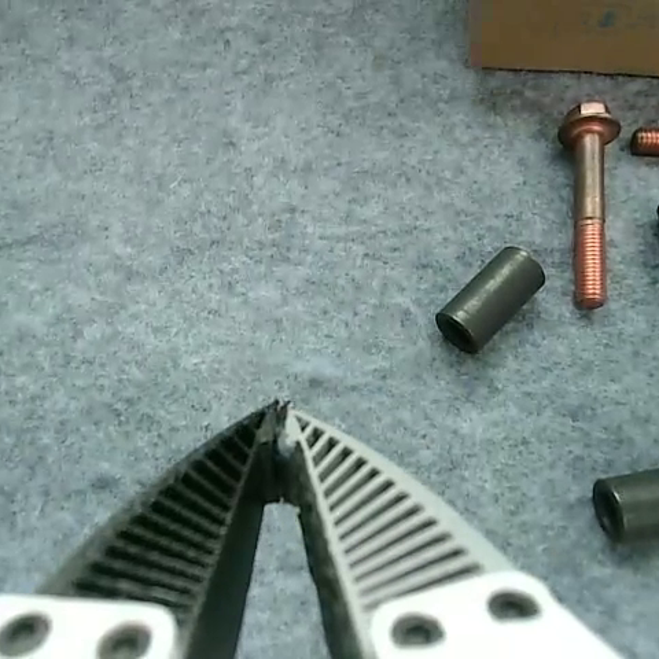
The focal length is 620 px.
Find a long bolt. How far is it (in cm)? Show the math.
Location: (588, 205)
Endpoints: (575, 306), (591, 102)
Size in the image = √((591 - 575)² + (306 - 102)²) = 205 px
Actual size ≈ 7.5 cm
Distance = focal length × actual size / size in the image = 620 × 7.5 / 205 = 22.7 cm
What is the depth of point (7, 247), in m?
0.233
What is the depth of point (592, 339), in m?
0.204
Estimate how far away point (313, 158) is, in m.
0.239
